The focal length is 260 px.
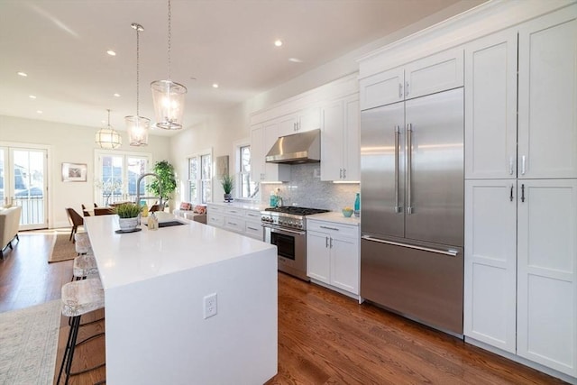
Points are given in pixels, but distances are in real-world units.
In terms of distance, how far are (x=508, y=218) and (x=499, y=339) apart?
3.06 feet

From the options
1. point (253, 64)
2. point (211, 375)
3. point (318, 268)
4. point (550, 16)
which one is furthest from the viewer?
point (253, 64)

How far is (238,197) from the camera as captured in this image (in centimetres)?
592

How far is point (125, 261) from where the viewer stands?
1.44 m

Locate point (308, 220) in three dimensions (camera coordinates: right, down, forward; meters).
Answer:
(0.27, 0.37, 3.40)

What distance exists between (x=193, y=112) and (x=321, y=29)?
4.43 m

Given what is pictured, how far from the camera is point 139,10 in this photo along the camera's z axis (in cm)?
270

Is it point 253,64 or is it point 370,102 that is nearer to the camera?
point 370,102

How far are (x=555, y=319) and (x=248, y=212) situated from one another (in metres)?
3.69

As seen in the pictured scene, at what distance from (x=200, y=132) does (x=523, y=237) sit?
7.39m

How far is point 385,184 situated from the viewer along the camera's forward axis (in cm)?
260

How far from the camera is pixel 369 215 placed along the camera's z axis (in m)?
2.74

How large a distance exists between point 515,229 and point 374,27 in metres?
2.57

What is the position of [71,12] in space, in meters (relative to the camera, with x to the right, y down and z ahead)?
(-2.30, -1.91, 2.75)

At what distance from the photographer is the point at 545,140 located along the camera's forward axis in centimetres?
178

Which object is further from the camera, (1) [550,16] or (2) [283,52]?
(2) [283,52]

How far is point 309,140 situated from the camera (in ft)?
11.8

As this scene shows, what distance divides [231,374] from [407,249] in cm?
180

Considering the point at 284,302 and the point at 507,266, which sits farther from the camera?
the point at 284,302

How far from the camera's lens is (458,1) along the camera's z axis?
103 inches

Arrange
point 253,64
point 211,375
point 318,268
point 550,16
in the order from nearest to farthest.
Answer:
point 211,375 → point 550,16 → point 318,268 → point 253,64

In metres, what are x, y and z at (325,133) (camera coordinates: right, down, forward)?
(0.51, -0.79, 3.51)

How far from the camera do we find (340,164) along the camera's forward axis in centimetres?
336
